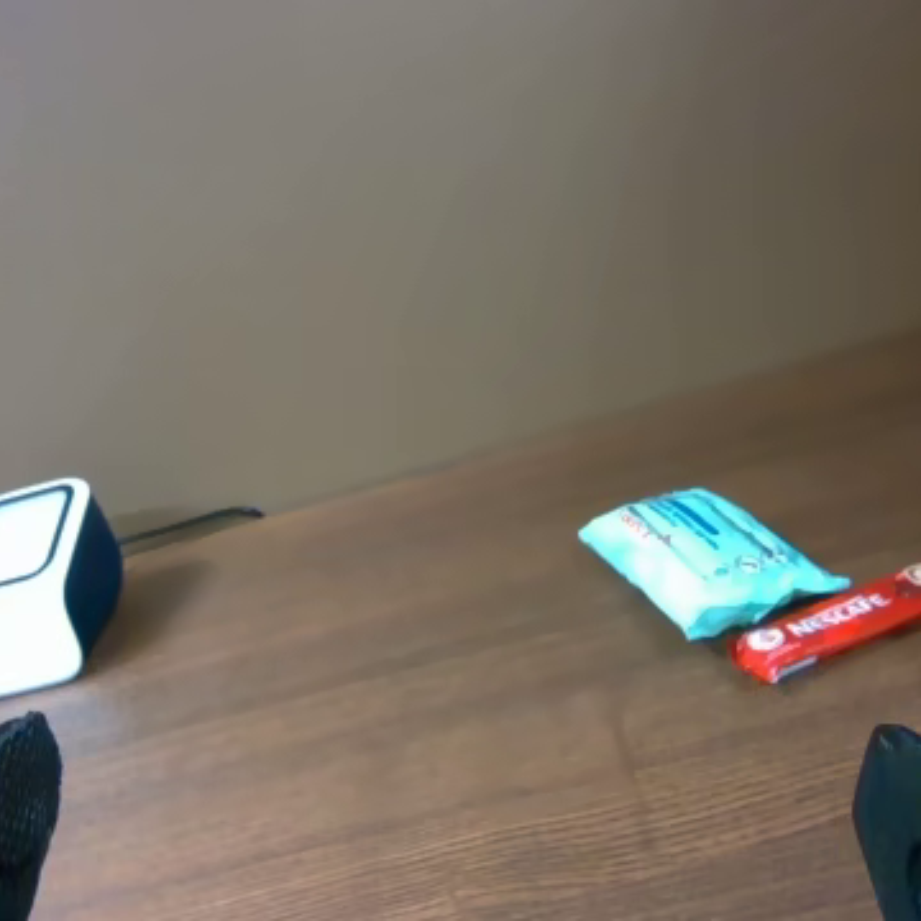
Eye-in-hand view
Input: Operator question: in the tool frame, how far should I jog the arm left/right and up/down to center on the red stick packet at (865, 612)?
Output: It's 0.174 m right and 0.137 m down in the gripper's frame.
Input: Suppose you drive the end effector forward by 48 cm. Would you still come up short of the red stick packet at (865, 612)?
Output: no
